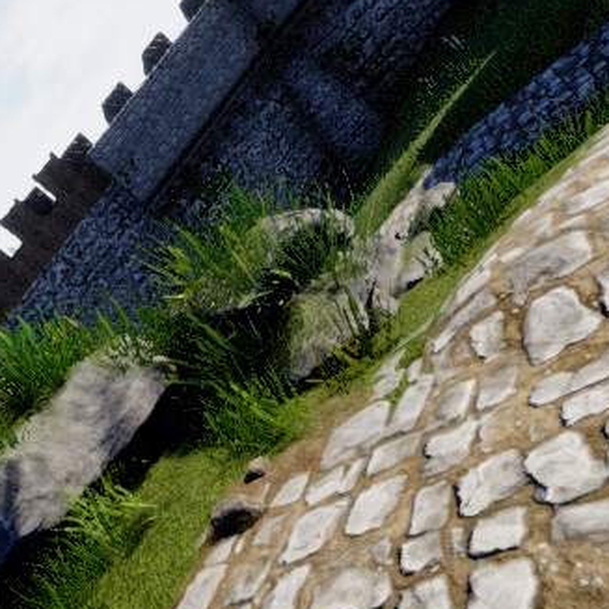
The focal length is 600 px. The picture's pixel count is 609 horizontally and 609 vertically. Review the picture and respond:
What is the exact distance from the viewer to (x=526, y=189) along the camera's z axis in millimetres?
6229

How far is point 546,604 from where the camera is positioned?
61.0 inches

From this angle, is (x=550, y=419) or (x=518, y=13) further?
(x=518, y=13)

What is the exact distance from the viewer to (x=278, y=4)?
79.0ft

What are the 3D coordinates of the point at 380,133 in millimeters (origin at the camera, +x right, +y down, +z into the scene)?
(2654, -6392, 25281)

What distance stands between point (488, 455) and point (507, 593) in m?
0.66

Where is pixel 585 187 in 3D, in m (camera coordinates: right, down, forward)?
(1.56, -0.63, 3.92)

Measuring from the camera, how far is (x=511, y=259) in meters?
3.43

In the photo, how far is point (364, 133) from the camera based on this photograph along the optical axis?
25.1m

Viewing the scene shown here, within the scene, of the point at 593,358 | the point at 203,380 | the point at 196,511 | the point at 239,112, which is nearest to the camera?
the point at 593,358

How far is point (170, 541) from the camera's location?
11.2 feet

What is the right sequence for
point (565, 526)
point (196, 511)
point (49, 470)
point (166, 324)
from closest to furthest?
point (565, 526)
point (196, 511)
point (49, 470)
point (166, 324)

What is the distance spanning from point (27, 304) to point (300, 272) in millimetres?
18112

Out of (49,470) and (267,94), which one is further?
(267,94)

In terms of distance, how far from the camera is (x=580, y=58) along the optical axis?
1345cm

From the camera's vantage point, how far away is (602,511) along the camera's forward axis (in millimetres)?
1678

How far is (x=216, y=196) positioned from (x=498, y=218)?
19339 mm

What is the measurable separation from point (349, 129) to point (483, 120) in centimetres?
1072

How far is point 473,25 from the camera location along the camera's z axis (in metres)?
21.8

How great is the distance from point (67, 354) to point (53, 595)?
2.49 m

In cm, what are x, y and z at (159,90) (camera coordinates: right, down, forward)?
(-547, -766, 2257)

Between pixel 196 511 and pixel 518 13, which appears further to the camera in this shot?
pixel 518 13

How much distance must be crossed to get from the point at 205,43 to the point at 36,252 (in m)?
9.93
